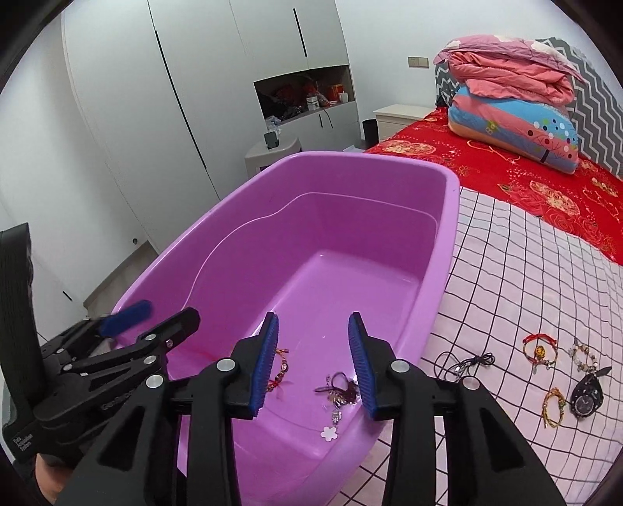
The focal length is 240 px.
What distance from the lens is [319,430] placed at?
235mm

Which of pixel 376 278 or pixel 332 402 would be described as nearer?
pixel 332 402

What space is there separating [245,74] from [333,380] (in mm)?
1617

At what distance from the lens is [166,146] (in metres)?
1.013

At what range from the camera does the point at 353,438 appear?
0.279 feet

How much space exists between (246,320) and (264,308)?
38mm

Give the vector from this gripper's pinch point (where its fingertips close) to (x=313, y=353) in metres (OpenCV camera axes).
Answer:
(0.000, 0.082, 0.179)

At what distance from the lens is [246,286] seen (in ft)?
1.068

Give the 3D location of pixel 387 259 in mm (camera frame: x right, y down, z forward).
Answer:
(117, -10, 366)

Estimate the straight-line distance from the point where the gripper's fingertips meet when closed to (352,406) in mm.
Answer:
182

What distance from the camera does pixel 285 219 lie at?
1.169 ft

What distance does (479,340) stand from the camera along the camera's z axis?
0.852 feet

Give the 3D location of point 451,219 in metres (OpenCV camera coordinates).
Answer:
(0.112, -0.037, 0.169)

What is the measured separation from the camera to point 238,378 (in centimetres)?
7.5

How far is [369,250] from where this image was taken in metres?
0.377

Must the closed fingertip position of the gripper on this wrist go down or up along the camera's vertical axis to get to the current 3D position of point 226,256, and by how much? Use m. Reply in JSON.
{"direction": "up", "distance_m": 0.048}

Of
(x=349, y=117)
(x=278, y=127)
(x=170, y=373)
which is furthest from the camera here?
(x=349, y=117)

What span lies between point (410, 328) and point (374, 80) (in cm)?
222.8

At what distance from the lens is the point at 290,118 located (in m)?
1.569

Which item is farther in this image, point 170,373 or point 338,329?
point 338,329

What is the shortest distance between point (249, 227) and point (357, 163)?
167 mm

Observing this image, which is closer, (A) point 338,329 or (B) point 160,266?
(B) point 160,266

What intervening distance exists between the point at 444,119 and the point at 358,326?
4.487ft

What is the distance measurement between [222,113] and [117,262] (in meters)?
1.426

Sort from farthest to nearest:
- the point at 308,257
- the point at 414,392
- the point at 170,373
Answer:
1. the point at 308,257
2. the point at 170,373
3. the point at 414,392

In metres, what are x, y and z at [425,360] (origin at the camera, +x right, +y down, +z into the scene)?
(0.144, 0.122, 0.265)

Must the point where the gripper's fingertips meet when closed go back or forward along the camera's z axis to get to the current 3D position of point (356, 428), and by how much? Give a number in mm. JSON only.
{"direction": "back", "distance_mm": 41}
